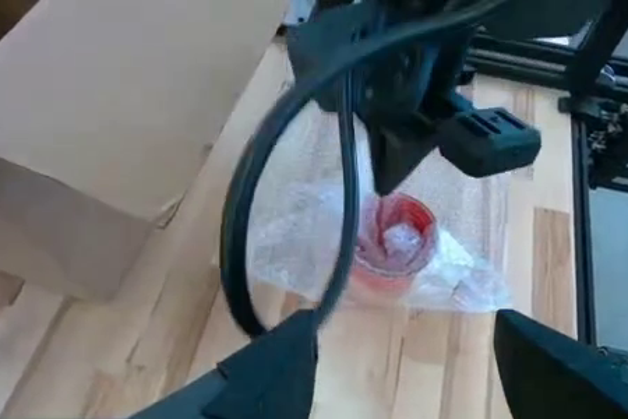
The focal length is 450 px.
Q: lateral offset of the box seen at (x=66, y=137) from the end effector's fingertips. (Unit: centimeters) From here, 17.6 cm to the left.
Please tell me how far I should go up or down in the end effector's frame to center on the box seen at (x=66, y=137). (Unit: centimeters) You'd move 3.3 cm up.
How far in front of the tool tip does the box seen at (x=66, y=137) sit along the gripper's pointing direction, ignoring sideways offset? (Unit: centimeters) About 15.5 cm along the axis.
